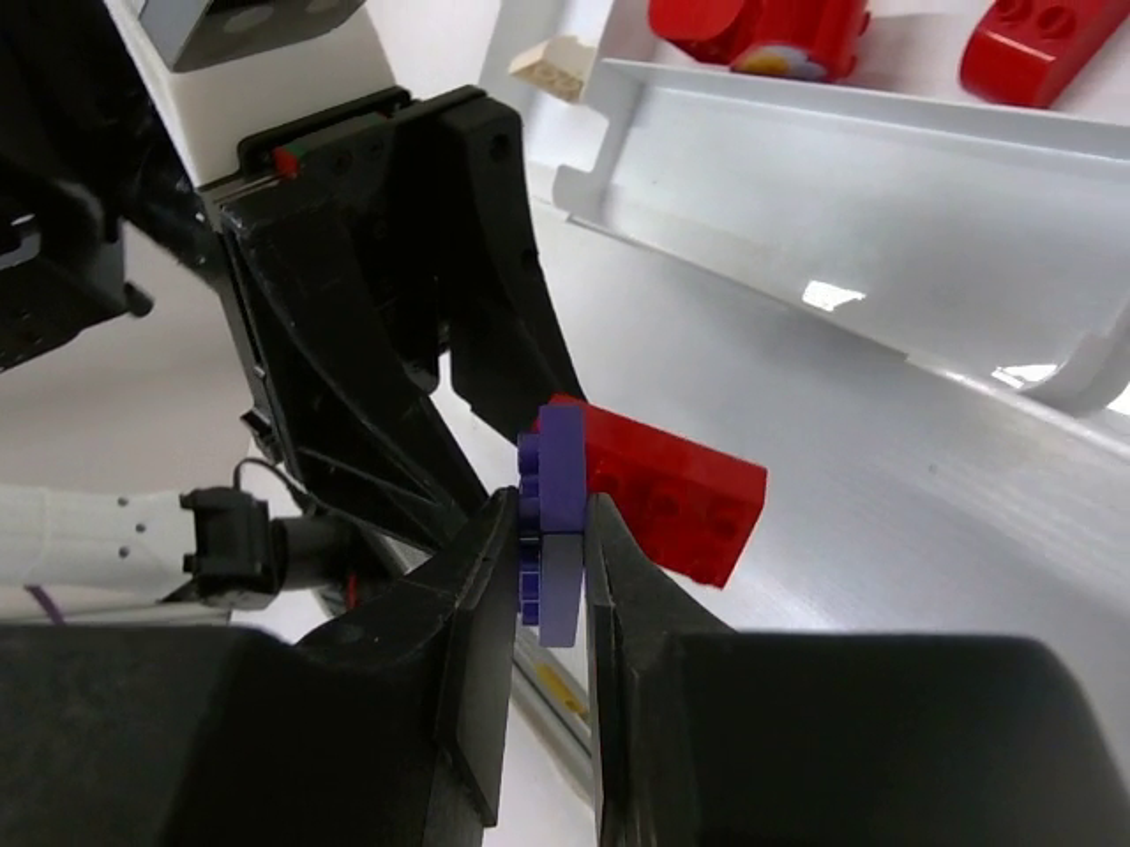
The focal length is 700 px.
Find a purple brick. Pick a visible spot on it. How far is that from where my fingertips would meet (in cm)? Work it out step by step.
Where the fingertips would meet: pixel (553, 507), depth ~ 14.9 cm
Purple brick: pixel (562, 489), depth ~ 13.8 cm
Ahead = object depth - fingertip depth = 13.8 - 14.9 = -1.1 cm
Right of the fingertips ~ 0.2 cm
Down from the fingertips ~ -0.5 cm
Distance = sqrt(ahead**2 + right**2 + down**2) = sqrt((-1.1)**2 + 0.2**2 + (-0.5)**2) = 1.2 cm
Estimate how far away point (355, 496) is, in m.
0.20
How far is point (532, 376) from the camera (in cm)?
20.7
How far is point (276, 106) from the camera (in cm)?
16.0
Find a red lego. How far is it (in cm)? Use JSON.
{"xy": [1026, 52], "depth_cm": 21.9}
